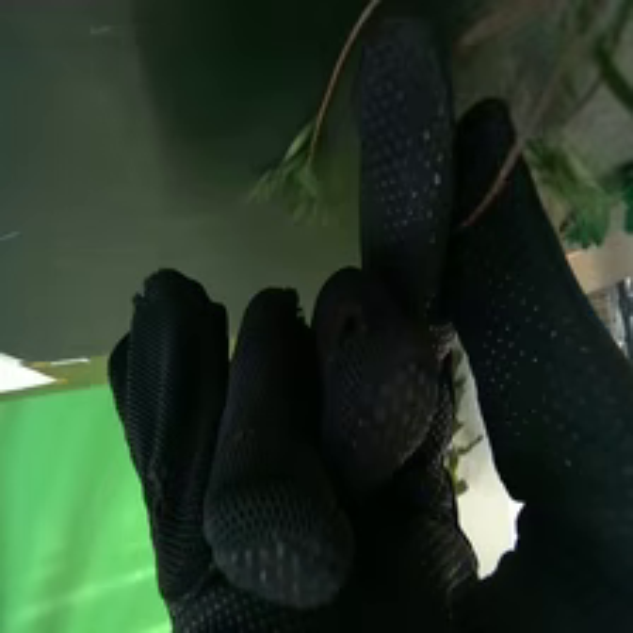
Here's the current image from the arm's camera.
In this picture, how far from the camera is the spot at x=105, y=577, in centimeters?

Approx. 102.1 cm

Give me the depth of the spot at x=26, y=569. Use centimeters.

Approx. 96.0 cm

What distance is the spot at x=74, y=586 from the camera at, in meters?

Approx. 0.991 m

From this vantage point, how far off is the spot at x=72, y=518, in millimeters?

Approx. 1014 mm

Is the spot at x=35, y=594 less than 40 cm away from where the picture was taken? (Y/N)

N

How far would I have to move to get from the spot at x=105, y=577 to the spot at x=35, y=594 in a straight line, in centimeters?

Approx. 17.9 cm

